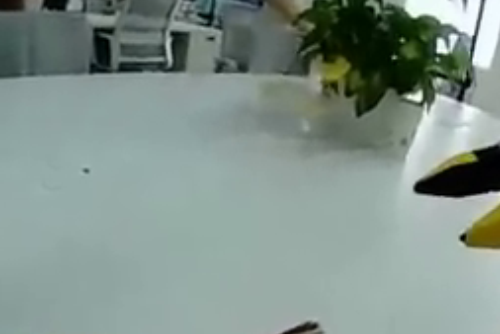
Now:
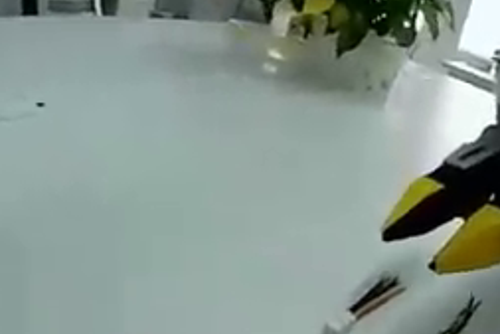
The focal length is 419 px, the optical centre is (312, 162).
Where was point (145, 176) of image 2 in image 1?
[152, 231]
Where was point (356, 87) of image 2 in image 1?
[377, 145]
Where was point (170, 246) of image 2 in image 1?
[153, 284]
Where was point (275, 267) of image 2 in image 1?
[224, 306]
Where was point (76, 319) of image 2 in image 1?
[77, 323]
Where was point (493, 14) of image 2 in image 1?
out of view
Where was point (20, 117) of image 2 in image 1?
[68, 178]
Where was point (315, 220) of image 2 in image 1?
[274, 272]
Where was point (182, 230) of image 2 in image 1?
[166, 273]
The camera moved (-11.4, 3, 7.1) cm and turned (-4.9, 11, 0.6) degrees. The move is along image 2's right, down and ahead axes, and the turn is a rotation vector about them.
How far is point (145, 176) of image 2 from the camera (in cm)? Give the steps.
Same point in image 1: (152, 231)
Lens distortion: too large to triangulate
Depth by eye ≈ 30.5 cm
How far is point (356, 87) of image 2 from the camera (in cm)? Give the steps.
Same point in image 1: (377, 145)
Lens distortion: small
Without the rotation = (377, 145) rotated by (4.9, -11, -0.6) degrees = (296, 109)
Disparity in x = 296 - 356 = -60 px
Pixels from centre = 296 - 312 = -16 px
Depth = (focal length × move right - pixels from centre × move ahead) / disparity = (419 × (-11.4) - (-16) × 7.1) / (-60) = (-4776.6 - (-113.6)) / (-60) = -4663 / (-60) = 77.7 cm
